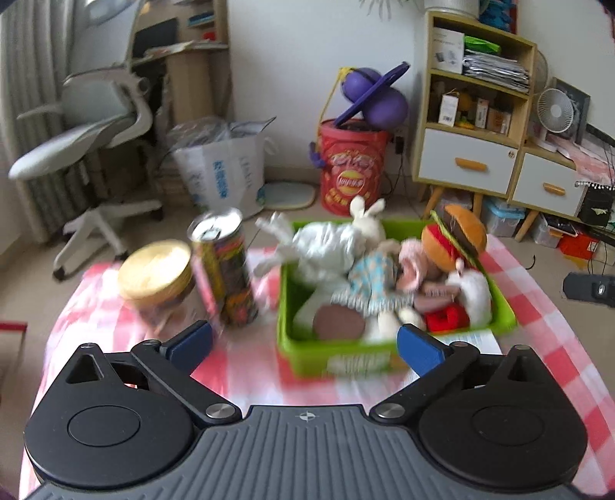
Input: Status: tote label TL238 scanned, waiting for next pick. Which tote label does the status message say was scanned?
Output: The scanned tote label is TL238.
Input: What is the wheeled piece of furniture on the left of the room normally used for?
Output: Sitting at a desk
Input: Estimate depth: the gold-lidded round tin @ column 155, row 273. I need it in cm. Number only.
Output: 24.6
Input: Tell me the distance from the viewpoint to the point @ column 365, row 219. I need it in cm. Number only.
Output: 35.5
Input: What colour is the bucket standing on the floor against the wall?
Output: Red
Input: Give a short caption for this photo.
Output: Robot gripper facing a bin of plush toys
